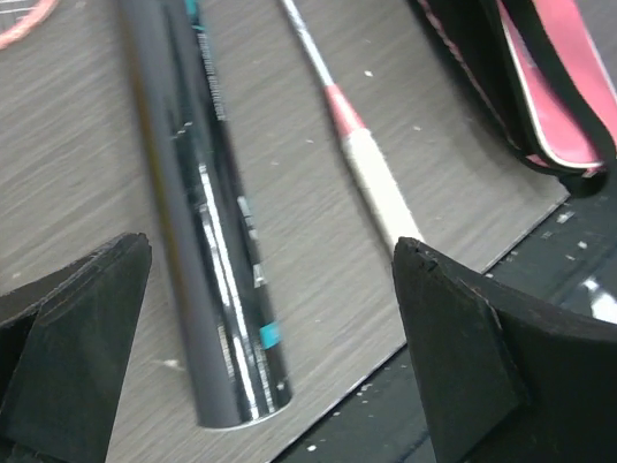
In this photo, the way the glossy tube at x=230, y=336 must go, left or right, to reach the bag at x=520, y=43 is right.
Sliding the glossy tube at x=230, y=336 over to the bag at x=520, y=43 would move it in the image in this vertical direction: up.
